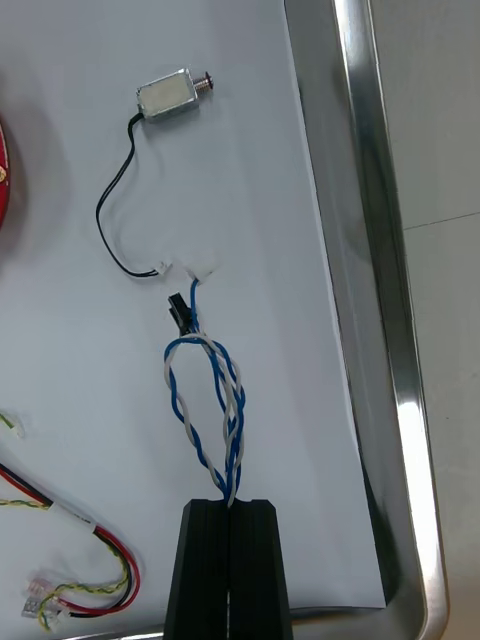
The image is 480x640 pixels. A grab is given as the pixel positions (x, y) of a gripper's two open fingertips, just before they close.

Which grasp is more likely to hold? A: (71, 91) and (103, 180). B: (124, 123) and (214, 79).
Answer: B

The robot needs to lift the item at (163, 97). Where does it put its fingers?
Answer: [[151, 55], [185, 145]]

